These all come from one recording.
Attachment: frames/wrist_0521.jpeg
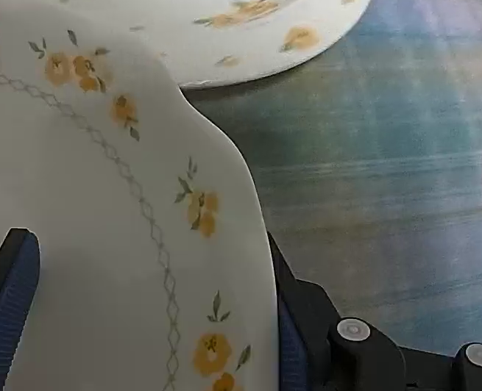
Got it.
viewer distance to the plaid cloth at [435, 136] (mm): 199
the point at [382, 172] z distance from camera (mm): 190
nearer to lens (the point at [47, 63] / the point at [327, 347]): point at [327, 347]
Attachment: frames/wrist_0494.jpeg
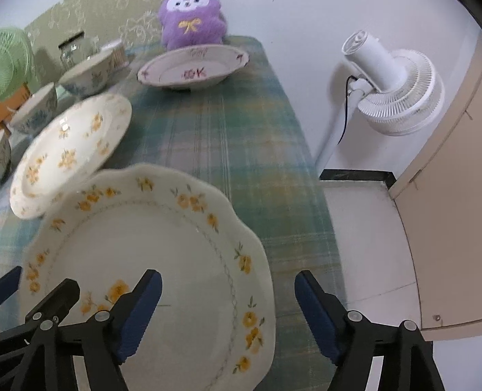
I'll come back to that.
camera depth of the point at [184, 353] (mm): 106
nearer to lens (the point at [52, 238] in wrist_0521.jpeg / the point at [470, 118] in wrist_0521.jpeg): point at [52, 238] in wrist_0521.jpeg
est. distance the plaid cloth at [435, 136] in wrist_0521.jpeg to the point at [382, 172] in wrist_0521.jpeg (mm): 37
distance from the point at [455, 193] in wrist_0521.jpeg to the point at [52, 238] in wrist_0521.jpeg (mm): 167
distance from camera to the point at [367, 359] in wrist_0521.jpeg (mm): 78
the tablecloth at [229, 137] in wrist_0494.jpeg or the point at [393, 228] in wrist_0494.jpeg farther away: point at [393, 228] in wrist_0494.jpeg
